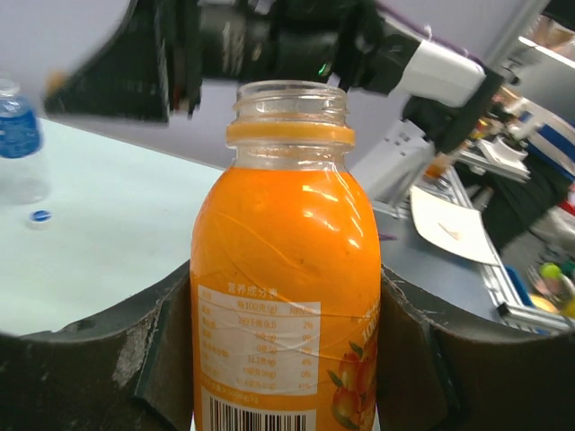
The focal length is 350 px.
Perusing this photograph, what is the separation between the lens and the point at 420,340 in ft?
0.109

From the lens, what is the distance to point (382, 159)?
0.513 metres

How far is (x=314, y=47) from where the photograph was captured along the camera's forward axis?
0.852 feet

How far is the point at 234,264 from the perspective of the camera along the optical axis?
89mm

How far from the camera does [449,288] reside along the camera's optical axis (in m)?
0.744

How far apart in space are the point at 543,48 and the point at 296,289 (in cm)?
106.0

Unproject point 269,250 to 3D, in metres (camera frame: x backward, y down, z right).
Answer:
(-0.087, 0.008, -0.005)

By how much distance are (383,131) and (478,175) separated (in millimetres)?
786

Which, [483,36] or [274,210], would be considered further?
[483,36]

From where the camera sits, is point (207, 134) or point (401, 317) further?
point (207, 134)

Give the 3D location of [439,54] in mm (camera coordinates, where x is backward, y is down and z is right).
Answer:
(-363, -171, 156)

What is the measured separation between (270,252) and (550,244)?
313.9cm

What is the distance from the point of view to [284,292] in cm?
8.6

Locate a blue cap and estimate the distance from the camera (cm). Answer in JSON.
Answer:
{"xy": [38, 216], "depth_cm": 53.8}

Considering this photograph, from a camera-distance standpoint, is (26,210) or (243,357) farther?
(26,210)

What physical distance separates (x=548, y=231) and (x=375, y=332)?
316.7cm

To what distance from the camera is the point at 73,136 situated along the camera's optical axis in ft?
2.322

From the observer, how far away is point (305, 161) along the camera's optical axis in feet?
0.319

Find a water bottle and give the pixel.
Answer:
(18,136)
